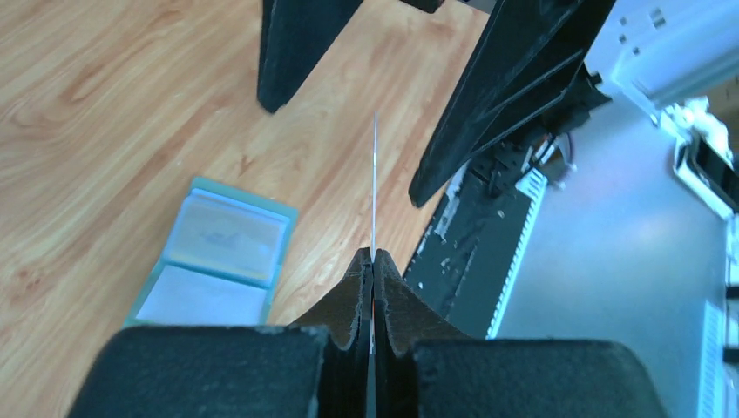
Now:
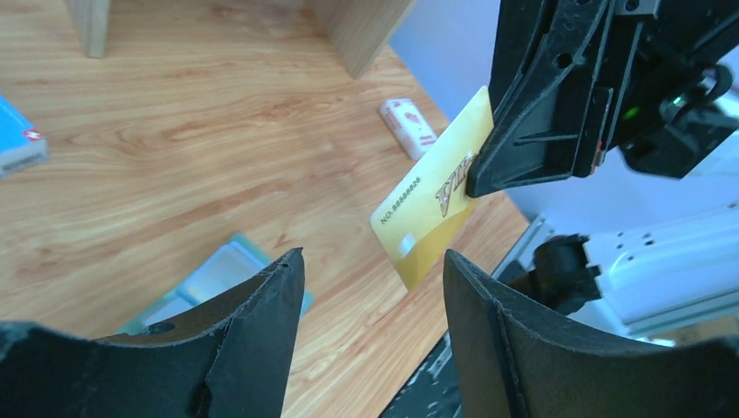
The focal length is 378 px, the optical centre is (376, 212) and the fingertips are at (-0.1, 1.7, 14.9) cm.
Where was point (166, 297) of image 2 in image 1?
[154, 270]
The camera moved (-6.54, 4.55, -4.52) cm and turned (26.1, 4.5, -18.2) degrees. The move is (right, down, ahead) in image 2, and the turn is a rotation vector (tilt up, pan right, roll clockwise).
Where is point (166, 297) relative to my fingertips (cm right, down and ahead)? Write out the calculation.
Same point in image 1: (154, 270)
Lens distortion: small
Corrected for the turn = (154, 270) rotated by (-26.1, -4.5, 18.2) degrees = (35, 378)
Parallax in x = 35 - 166 = -131 px
Pixels from centre = 35 - 376 = -341 px
Depth = (focal length * move right - pixels from centre * move ahead) / parallax = (378 * (-6.54) - (-341) * (-4.52)) / (-131) = (-2472.12 - 1541.32) / (-131) = -4013.44 / (-131) = 30.6 cm
Right of the camera ≈ -17.2 cm
Down from the camera ≈ 6.9 cm
Offset = (right, down, depth) - fingertips = (-17.2, 6.9, 30.6) - (-0.1, 1.7, 14.9) = (-17.1, 5.2, 15.7) cm
Would closing now pinch that exact spot? no
